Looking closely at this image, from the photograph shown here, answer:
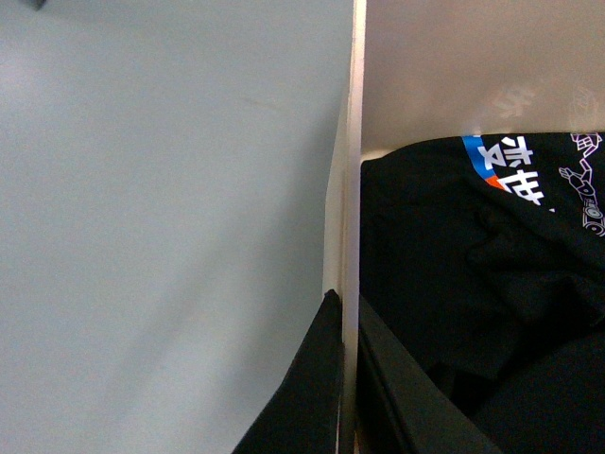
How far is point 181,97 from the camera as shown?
388 mm

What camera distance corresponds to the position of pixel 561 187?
0.946 feet

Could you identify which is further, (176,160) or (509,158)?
(176,160)

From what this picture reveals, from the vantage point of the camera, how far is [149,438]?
331 millimetres

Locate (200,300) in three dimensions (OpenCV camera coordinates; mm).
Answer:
(-94, 63, 352)

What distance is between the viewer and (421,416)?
6.1 cm

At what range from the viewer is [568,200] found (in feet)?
0.937

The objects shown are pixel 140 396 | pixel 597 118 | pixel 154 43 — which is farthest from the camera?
pixel 154 43

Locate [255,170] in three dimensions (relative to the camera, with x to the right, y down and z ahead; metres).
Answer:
(-0.046, -0.061, 0.373)

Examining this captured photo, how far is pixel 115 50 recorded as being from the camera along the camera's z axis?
39.9cm

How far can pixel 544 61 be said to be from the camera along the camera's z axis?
0.211 metres

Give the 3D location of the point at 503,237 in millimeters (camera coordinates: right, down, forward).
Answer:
(151, 4, 281)

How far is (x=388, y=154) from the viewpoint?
306 mm

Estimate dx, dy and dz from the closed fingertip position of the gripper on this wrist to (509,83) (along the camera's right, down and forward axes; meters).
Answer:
(0.118, -0.111, 0.130)

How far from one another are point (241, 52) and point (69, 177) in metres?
0.218

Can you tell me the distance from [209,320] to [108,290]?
10.2 centimetres

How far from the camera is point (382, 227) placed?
291 mm

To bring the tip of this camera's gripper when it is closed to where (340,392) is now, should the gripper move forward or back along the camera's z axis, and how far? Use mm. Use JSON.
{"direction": "back", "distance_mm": 29}

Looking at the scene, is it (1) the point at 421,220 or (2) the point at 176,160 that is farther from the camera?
(2) the point at 176,160

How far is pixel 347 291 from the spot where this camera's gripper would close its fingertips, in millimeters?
23

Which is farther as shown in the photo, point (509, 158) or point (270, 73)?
point (270, 73)

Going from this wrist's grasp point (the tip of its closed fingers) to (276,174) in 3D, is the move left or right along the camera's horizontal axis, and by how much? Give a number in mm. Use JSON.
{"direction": "left", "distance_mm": 35}

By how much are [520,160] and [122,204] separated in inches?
14.08

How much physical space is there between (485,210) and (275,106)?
0.223 meters

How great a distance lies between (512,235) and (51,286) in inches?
16.07

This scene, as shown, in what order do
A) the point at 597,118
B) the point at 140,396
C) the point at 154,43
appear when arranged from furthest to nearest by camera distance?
the point at 154,43, the point at 140,396, the point at 597,118

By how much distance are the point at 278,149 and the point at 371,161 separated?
109 millimetres
